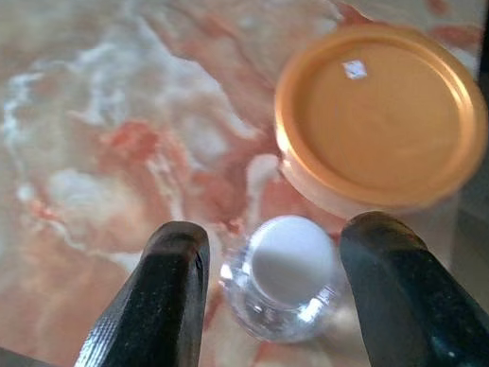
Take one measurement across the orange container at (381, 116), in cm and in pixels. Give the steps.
Physical size ≈ 12.7 cm
Endpoints: (276, 129), (484, 105)
Size in the image = sqrt((484 - 276)^2 + (129 - 105)^2) = 209 px
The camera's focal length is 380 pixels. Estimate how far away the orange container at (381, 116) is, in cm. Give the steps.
Distance = focal length * physical size / size in the image = 380 * 12.7 / 209 = 23.1 cm
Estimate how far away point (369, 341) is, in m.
0.089
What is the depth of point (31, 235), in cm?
26.6
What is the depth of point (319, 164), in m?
0.216
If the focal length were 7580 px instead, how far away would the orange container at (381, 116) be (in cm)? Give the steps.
Distance = focal length * physical size / size in the image = 7580 * 12.7 / 209 = 460.6 cm
